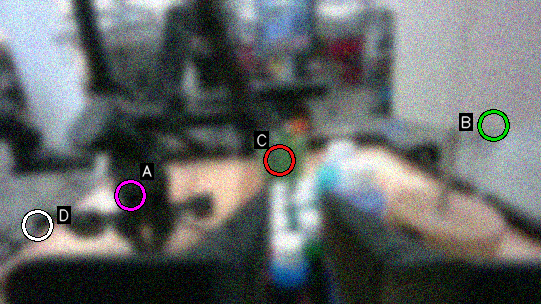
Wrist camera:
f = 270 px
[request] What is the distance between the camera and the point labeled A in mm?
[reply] 331 mm.
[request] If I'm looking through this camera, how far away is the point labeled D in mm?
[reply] 489 mm.
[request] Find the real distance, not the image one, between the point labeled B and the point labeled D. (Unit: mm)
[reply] 704 mm.
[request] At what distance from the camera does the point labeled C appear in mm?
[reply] 429 mm.
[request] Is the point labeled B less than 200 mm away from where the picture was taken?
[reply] No.
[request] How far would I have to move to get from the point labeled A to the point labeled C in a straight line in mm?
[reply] 212 mm.
